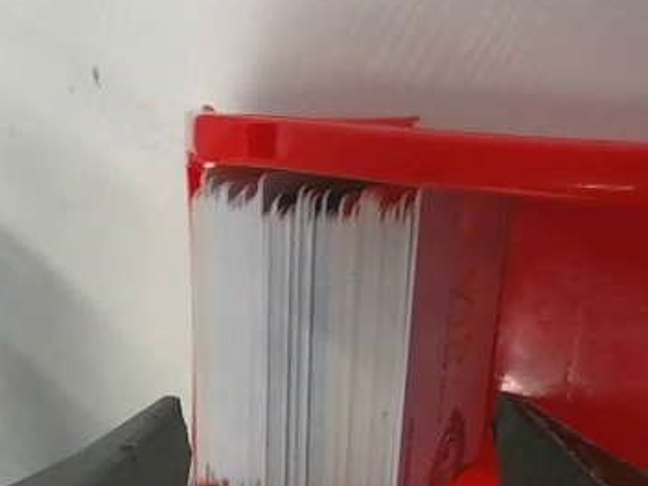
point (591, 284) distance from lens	201 mm.
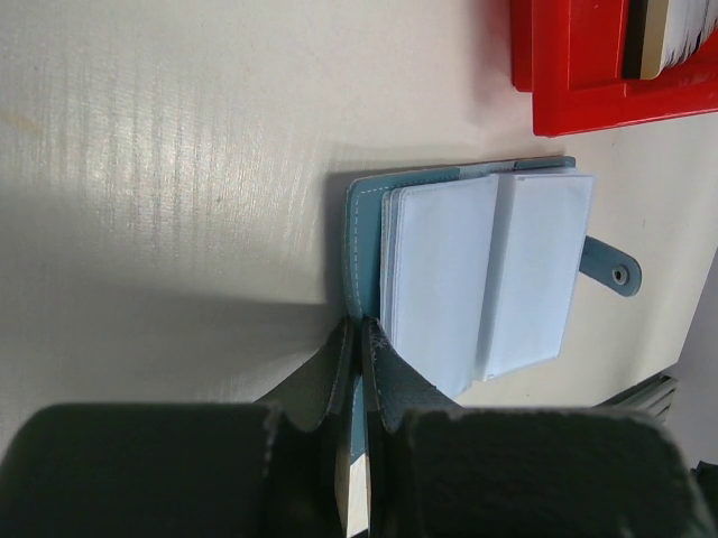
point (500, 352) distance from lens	175 mm.
